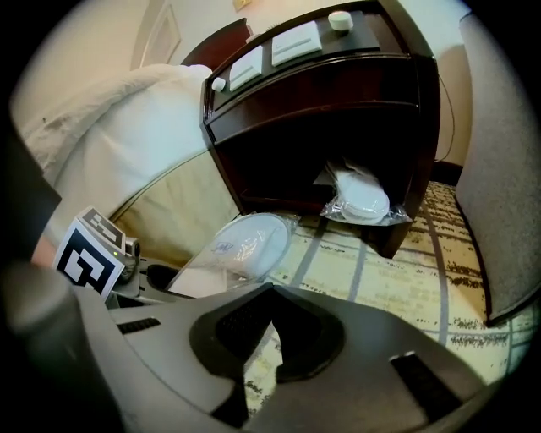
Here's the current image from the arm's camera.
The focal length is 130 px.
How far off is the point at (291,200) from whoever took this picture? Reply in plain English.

The depth is 32.0 centimetres.

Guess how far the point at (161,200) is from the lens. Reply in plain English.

It's about 28.7 centimetres away.

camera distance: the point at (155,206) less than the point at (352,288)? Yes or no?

No.

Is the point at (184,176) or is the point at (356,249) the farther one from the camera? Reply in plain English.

the point at (184,176)

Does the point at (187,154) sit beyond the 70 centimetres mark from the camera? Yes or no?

No.

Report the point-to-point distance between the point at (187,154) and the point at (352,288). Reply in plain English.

roughly 55.2 centimetres

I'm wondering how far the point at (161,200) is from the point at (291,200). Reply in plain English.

35.7 centimetres

